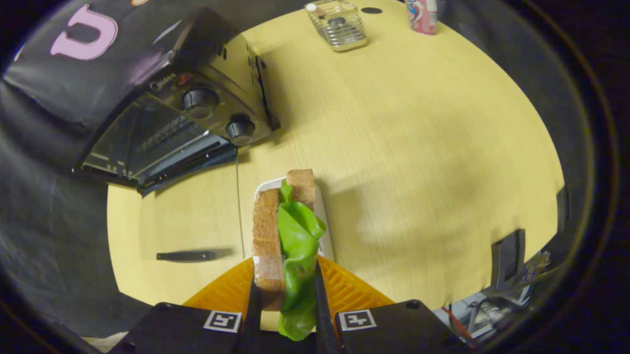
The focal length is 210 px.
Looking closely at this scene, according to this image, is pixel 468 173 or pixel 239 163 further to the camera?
pixel 239 163

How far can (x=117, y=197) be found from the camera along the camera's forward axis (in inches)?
16.86

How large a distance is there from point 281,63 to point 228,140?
23.5cm

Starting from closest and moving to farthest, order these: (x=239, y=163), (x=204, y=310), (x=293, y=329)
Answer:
(x=204, y=310)
(x=293, y=329)
(x=239, y=163)

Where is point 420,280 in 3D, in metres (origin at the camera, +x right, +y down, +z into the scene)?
(0.132, 0.140, 0.198)

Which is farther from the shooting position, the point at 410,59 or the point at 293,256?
the point at 410,59

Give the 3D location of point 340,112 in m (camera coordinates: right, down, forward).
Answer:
(0.039, -0.108, 0.292)

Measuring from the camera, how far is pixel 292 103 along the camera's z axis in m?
0.321

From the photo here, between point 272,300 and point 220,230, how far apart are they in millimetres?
231

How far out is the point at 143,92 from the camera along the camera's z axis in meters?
0.142

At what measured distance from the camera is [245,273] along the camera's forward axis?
0.108 metres

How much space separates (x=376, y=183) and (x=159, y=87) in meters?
0.273

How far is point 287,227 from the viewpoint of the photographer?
0.385 feet

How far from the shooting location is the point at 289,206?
12.7 centimetres

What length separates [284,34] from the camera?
0.400m

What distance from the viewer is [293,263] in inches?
4.17

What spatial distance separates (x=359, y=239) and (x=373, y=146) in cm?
13.6

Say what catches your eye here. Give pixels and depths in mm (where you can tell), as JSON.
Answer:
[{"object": "toaster oven", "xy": [182, 127]}, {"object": "pale wooden counter", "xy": [419, 133], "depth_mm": 251}, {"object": "dark flat strip", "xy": [187, 255], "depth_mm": 299}, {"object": "white plate", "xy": [320, 210]}, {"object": "orange ribbed mat", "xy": [348, 289], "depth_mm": 93}, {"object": "wire basket", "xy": [337, 23]}]
